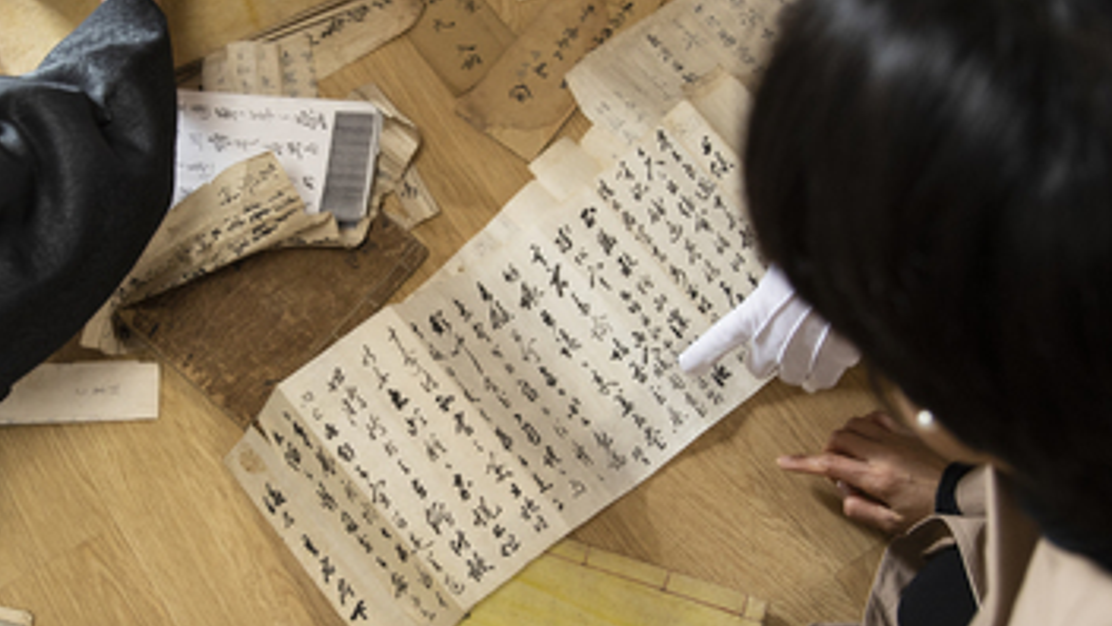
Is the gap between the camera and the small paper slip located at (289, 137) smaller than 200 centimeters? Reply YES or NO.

YES

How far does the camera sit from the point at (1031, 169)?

55 centimeters

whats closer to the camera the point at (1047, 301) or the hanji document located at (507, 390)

the point at (1047, 301)

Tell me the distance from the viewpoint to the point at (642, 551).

108 centimeters

